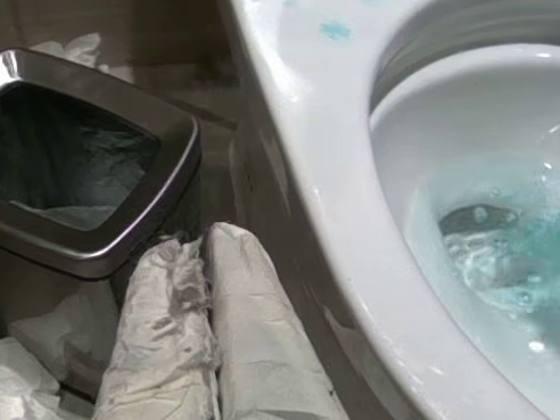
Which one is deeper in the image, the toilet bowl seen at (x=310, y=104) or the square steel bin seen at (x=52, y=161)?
the square steel bin

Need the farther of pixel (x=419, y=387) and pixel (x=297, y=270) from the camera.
pixel (x=297, y=270)

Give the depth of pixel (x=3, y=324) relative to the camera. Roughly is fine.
75 cm

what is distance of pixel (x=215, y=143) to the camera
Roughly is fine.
106 cm

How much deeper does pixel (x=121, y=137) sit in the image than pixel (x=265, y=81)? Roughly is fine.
18 cm

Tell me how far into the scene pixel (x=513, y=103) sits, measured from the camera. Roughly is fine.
63 cm

